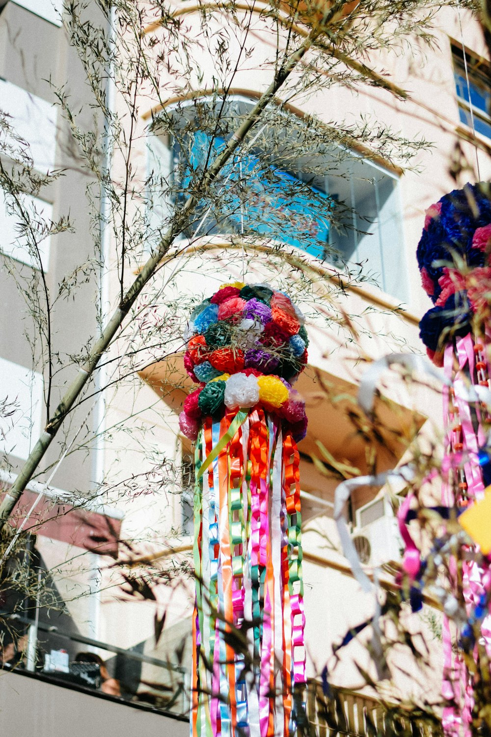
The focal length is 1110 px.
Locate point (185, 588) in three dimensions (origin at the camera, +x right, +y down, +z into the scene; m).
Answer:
(-0.36, 1.31, 6.56)

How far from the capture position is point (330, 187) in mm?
10242

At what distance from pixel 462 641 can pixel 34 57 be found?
779 centimetres

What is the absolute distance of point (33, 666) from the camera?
5.56 meters

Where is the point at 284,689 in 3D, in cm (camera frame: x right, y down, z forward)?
(11, 93, 320)

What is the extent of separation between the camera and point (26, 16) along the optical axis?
29.6ft

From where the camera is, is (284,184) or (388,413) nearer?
(284,184)

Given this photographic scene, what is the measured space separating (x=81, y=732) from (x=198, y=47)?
16.9 ft

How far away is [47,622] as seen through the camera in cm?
628

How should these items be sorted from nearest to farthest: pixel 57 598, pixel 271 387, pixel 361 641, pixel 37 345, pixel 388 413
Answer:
pixel 361 641 < pixel 271 387 < pixel 57 598 < pixel 37 345 < pixel 388 413

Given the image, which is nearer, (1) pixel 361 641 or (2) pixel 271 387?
(1) pixel 361 641

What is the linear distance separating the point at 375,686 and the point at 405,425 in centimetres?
50

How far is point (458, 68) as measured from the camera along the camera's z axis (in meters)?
10.4

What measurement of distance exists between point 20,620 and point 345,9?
5.80 meters

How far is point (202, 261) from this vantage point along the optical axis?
7.72 meters

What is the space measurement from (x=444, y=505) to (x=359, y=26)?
8.89 feet

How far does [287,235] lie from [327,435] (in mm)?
4820

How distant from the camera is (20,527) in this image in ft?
13.8

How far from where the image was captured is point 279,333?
4.80 m

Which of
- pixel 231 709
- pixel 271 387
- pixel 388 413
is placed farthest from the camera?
pixel 388 413

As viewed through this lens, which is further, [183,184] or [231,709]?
[183,184]

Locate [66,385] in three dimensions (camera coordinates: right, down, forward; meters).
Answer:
(-1.11, 0.11, 6.86)

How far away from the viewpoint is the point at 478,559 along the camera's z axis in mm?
2037
